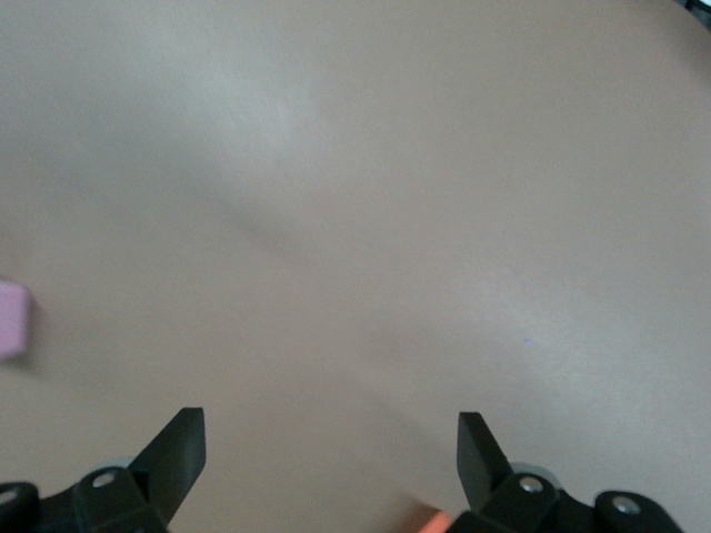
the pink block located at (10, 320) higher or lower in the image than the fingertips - higher
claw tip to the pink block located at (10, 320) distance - 0.376m
